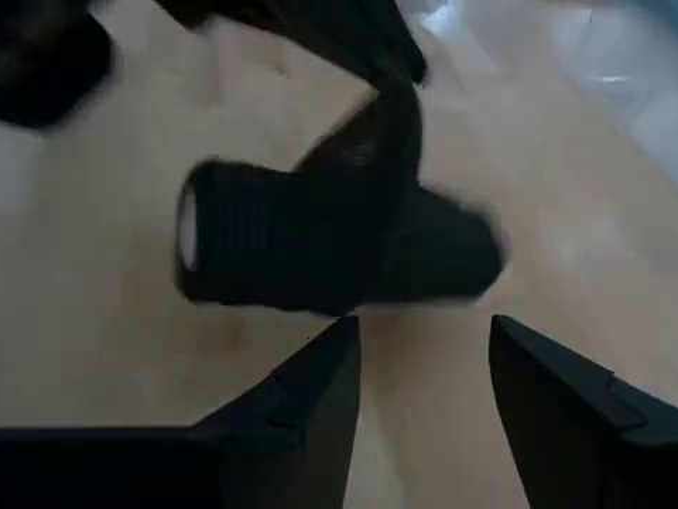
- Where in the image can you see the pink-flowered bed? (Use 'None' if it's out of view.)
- None
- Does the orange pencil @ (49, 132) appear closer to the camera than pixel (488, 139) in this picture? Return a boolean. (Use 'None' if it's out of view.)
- None
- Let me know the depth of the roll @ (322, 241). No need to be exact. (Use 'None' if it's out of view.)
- The depth is 12 cm.
